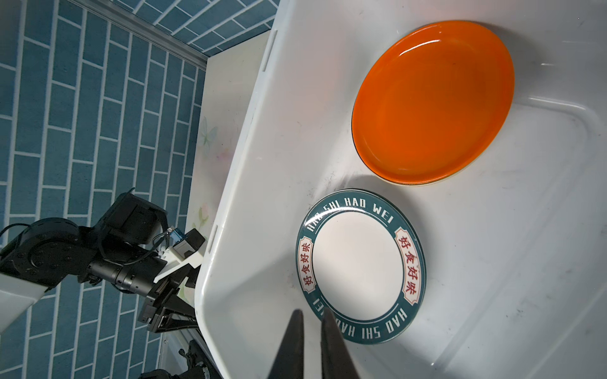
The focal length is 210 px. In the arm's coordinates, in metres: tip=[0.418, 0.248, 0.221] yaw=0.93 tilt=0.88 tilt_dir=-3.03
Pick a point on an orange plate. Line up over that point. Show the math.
Orange plate: at (433, 102)
Spot straight below the gripper: (412, 265)
Error right in the picture ~ 0.034 m
Error up in the picture ~ 0.160 m
Picture right, in the arm's axes = (cos(yaw), sin(yaw)) = (cos(0.93), sin(0.93)) = (0.598, 0.802)
Picture up, in the arm's axes = (-sin(yaw), cos(yaw)) = (-0.802, 0.598)
Move = error right * picture right + error up * picture up = 0.034 * (0.598, 0.802) + 0.160 * (-0.802, 0.598) = (-0.108, 0.123) m
Target = tip + move = (0.418, 0.248) + (-0.108, 0.123) = (0.310, 0.371) m
Length of the move = sqrt((-0.108)**2 + 0.123**2) = 0.164 m
Lined up already (within 0.02 m)? 0.164 >= 0.02, so no
